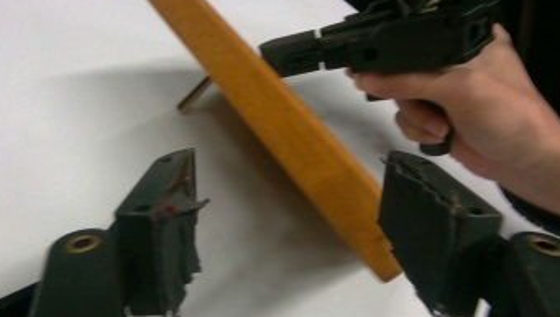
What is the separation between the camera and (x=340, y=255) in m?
0.21

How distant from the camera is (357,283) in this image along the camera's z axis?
20.3cm

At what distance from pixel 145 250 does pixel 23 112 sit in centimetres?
16.5

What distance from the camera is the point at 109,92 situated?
0.22m

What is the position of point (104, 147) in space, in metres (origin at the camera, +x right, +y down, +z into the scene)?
(-0.097, -0.006, 0.190)

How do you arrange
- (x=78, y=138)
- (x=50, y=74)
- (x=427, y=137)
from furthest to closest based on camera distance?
1. (x=427, y=137)
2. (x=50, y=74)
3. (x=78, y=138)

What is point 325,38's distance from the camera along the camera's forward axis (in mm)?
234

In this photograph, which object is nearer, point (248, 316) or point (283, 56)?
point (248, 316)

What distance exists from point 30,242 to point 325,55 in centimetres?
18.9

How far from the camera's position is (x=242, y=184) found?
8.47 inches

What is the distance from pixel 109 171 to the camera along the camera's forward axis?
18.2 cm

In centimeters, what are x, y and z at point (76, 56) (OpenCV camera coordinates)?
(-13.4, -6.7, 22.6)

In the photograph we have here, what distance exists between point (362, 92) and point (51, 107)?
265 millimetres

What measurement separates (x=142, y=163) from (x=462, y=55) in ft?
0.61

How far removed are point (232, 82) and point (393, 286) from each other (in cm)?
14.9

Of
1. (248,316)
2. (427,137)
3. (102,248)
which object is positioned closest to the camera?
(102,248)

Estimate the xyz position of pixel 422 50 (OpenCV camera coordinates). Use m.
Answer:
(0.079, -0.060, 0.205)

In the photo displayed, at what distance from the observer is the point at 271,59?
9.47 inches

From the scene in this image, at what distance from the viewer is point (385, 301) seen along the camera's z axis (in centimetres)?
20.3

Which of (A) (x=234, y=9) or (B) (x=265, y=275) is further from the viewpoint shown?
(A) (x=234, y=9)

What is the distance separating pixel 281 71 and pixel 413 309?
6.58 inches

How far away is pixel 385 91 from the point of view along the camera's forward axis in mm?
226
